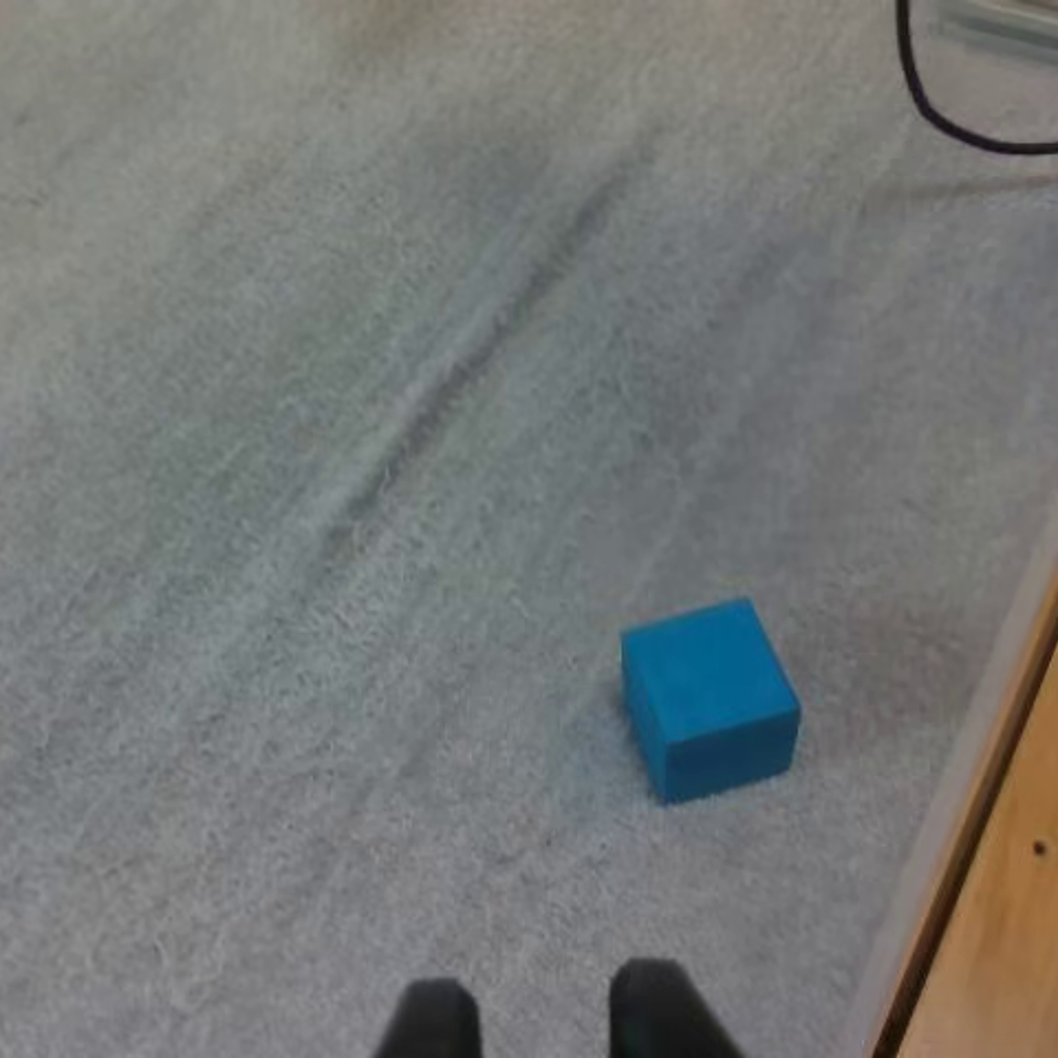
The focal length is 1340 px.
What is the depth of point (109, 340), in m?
0.55
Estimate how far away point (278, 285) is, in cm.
55.2
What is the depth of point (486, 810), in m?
0.41
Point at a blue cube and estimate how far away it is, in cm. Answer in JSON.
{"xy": [708, 693], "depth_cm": 38.0}
